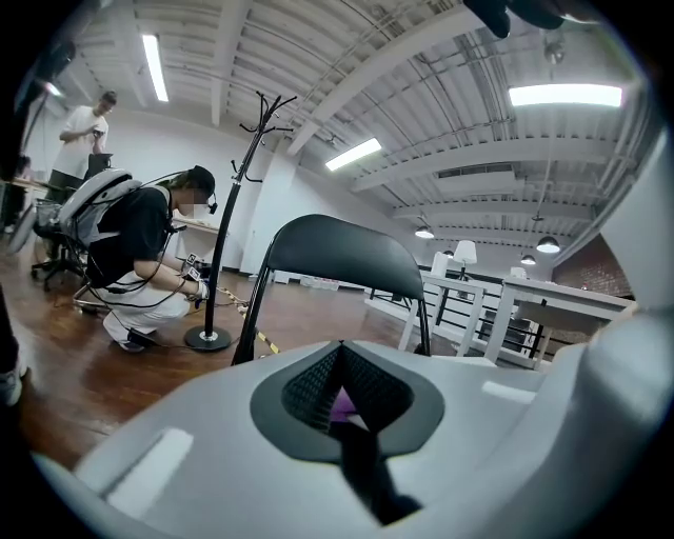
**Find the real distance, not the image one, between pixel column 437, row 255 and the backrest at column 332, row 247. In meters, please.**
1.35 m or so.

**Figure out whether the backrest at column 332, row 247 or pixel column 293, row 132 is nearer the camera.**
The backrest at column 332, row 247 is in front.

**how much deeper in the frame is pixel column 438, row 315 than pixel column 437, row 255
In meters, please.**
Just about 0.78 m.

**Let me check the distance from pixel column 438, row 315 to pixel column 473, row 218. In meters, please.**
roughly 3.35 m

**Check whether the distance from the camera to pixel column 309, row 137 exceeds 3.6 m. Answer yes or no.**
no

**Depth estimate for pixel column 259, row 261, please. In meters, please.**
Maybe 2.85 m.

